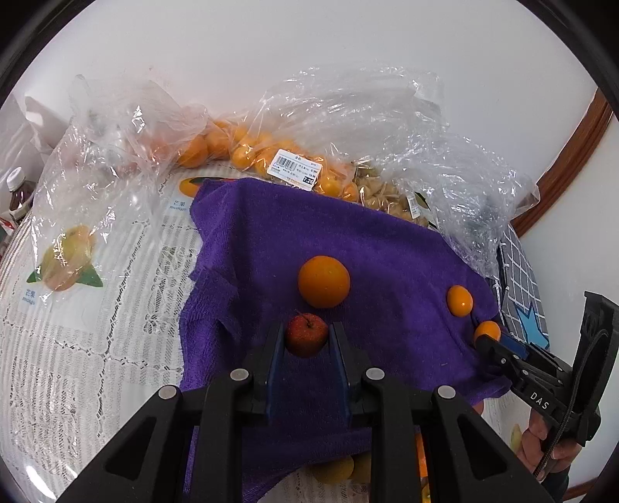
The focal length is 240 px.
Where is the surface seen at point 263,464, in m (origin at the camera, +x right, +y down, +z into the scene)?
(-0.019, 0.090, 0.080)

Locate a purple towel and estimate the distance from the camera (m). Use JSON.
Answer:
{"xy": [387, 263], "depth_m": 0.251}

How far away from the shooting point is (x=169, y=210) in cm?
19.1

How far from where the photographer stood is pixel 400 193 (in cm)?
29.2

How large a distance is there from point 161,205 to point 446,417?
9.85 inches

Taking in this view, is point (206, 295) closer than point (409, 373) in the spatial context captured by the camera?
Yes

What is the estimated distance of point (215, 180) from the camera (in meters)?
0.223

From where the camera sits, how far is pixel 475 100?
255 mm

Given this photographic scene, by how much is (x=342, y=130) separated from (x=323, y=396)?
30.7 centimetres

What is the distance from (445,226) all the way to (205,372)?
1.055 ft

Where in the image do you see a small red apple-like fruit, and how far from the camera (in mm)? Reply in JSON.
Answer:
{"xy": [306, 335], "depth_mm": 111}

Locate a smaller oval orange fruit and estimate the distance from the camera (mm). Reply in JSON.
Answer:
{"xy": [459, 301], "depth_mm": 230}

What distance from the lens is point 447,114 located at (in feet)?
0.949

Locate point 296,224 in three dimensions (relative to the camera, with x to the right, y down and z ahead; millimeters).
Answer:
(-8, -41, 220)

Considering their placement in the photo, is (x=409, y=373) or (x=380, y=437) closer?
(x=380, y=437)

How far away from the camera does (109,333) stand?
0.373 feet

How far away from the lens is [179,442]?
5.1 cm

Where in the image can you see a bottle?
[17, 190]

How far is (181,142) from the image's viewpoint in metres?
0.199

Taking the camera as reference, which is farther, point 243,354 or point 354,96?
point 354,96

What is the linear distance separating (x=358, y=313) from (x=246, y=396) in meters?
0.139
